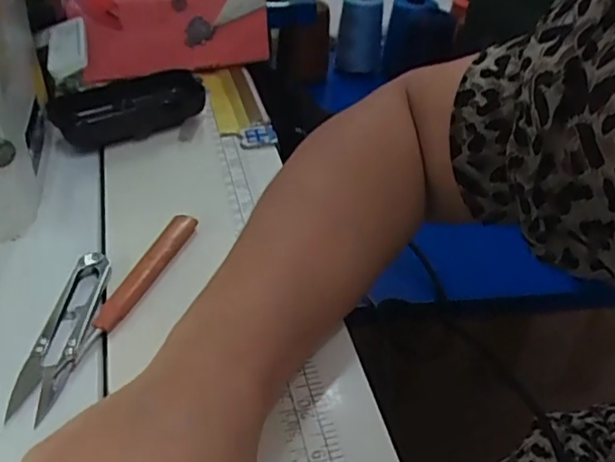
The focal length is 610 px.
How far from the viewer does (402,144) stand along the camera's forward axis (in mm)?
339

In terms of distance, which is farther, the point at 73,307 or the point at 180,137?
the point at 180,137

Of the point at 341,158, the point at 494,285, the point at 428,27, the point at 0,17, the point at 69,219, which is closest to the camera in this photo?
the point at 341,158

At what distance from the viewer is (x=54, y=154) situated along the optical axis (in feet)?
1.438

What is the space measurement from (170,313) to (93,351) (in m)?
0.048

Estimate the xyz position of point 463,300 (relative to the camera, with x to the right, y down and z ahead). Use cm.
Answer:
(14.3, 6.4, 56.1)

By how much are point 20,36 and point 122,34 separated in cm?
11.0

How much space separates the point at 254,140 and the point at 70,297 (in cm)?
18.3

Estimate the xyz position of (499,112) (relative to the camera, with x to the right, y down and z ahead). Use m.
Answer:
(0.096, -0.059, 0.304)

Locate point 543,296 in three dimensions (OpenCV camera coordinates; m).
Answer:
(0.226, 0.062, 0.582)

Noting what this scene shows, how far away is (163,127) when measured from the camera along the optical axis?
19.10 inches

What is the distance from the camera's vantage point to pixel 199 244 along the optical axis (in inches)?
14.57

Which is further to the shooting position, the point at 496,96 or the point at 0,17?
the point at 0,17

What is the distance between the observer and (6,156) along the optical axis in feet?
1.091

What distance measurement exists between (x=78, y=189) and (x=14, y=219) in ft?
0.208

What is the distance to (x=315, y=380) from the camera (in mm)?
292

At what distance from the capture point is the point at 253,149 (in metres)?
0.450

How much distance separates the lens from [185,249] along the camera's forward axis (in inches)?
14.13

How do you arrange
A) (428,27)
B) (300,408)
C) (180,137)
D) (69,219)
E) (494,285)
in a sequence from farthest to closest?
(428,27)
(494,285)
(180,137)
(69,219)
(300,408)

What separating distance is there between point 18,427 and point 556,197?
10.77 inches

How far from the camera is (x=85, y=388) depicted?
0.288 meters

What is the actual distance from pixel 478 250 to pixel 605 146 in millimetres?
259

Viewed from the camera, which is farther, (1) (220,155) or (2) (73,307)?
(1) (220,155)
